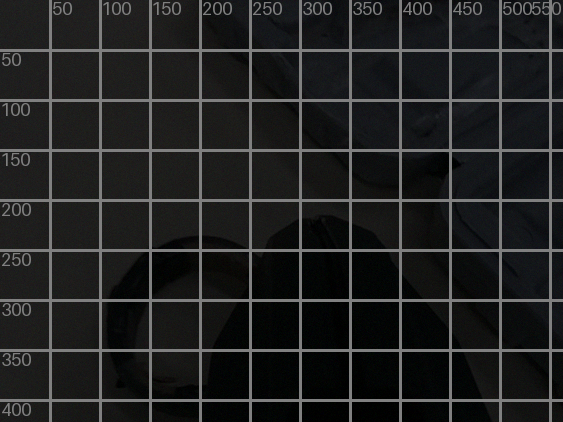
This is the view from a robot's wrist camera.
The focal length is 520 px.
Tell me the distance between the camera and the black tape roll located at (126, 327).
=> roughly 127 millimeters
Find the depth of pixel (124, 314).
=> roughly 129 millimeters
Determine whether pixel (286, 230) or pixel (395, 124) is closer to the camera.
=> pixel (286, 230)
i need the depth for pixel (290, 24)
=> roughly 193 millimeters
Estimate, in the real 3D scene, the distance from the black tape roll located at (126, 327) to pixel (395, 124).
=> roughly 108 millimeters
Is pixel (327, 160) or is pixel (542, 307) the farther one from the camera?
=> pixel (327, 160)
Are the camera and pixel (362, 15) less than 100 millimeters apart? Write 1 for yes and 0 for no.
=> 0
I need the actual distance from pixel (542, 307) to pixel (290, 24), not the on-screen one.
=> roughly 133 millimeters
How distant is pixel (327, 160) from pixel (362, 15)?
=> roughly 66 millimeters
